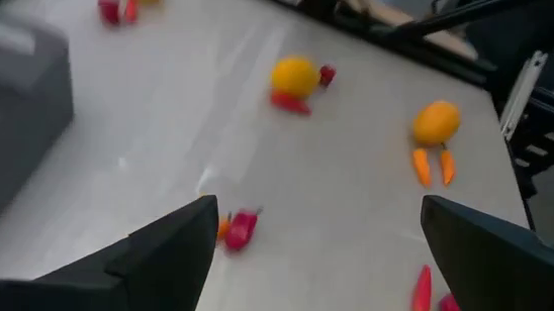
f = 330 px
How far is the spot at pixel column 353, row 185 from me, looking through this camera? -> I'd estimate 15.0 inches.
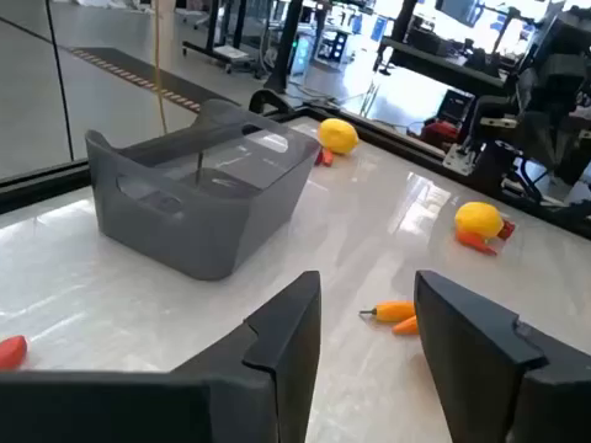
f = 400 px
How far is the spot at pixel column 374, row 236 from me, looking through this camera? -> I'd estimate 17.8 inches.
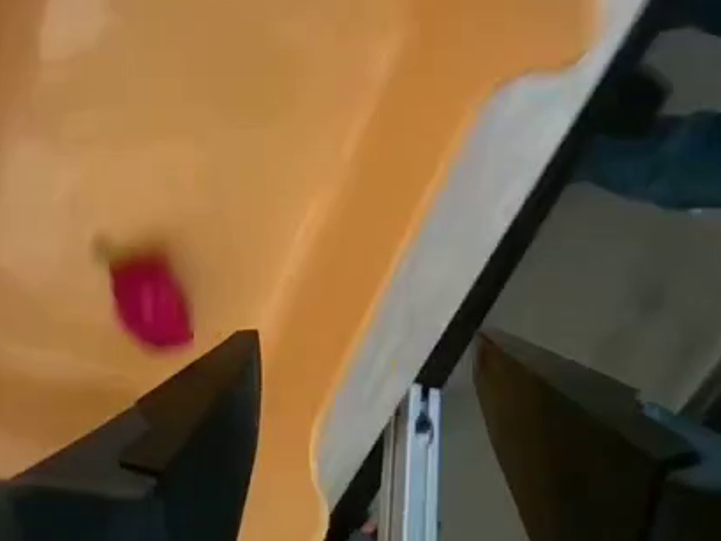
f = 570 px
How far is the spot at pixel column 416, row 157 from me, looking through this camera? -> I'd estimate 7.1 inches.
